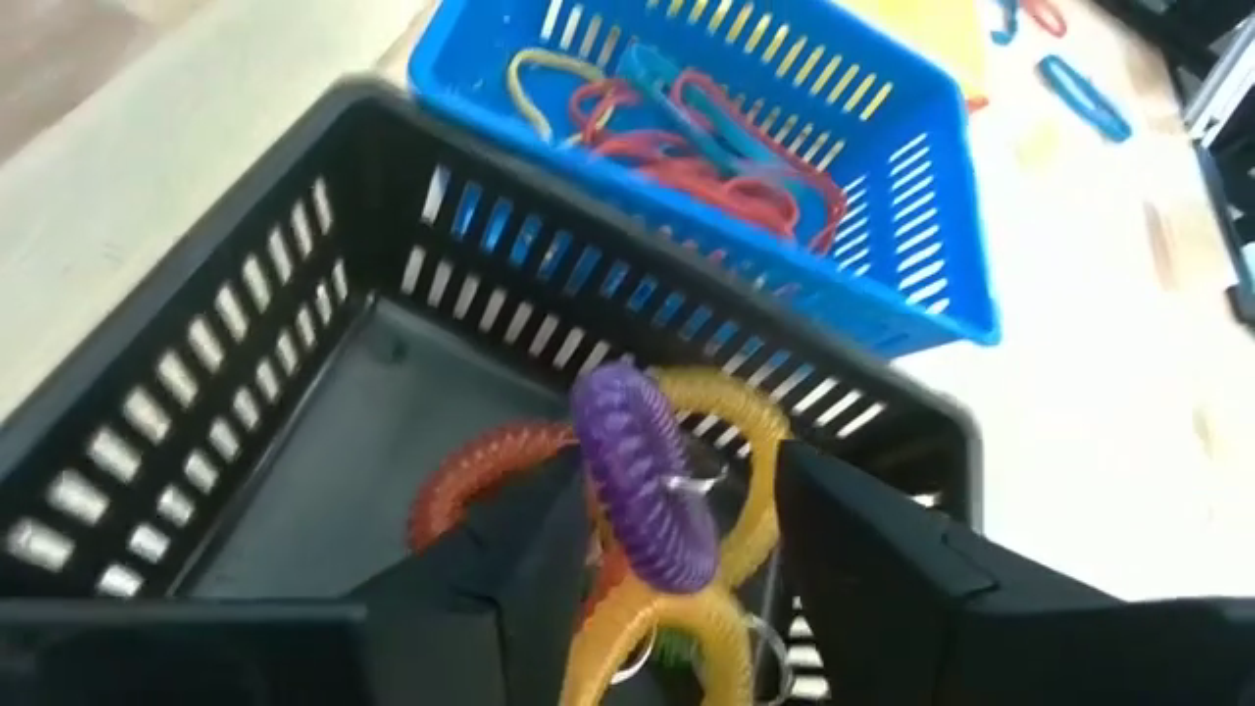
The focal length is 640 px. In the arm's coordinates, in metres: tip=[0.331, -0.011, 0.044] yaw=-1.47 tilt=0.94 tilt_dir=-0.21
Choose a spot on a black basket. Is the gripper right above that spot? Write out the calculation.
Black basket: at (236, 393)
Where the gripper would land: (676, 479)
Offset right in the image ≈ -0.077 m
Offset up in the image ≈ 0.015 m
Image right, in the arm's axes = (cos(yaw), sin(yaw)) = (cos(-1.47), sin(-1.47)) = (0.101, -0.995)
Image up, in the arm's axes = (-sin(yaw), cos(yaw)) = (0.995, 0.101)
Move = offset right * image right + offset up * image up = -0.077 * (0.101, -0.995) + 0.015 * (0.995, 0.101) = (0.007, 0.078) m
Target = tip + move = (0.331, -0.011) + (0.007, 0.078) = (0.338, 0.067) m
Length of the move = sqrt(0.007^2 + 0.078^2) = 0.078 m
Lined up (within 0.02 m)? 0.078 >= 0.02, so no
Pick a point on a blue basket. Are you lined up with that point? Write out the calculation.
Blue basket: at (922, 255)
Where the gripper would land: (676, 479)
Offset right in the image ≈ 0.089 m
Offset up in the image ≈ 0.084 m
Image right, in the arm's axes = (cos(yaw), sin(yaw)) = (cos(-1.47), sin(-1.47)) = (0.101, -0.995)
Image up, in the arm's axes = (-sin(yaw), cos(yaw)) = (0.995, 0.101)
Move = offset right * image right + offset up * image up = 0.089 * (0.101, -0.995) + 0.084 * (0.995, 0.101) = (0.093, -0.080) m
Target = tip + move = (0.331, -0.011) + (0.093, -0.080) = (0.424, -0.091) m
Length of the move = sqrt(0.093^2 + (-0.080)^2) = 0.123 m
Lined up (within 0.02 m)? 0.123 >= 0.02, so no
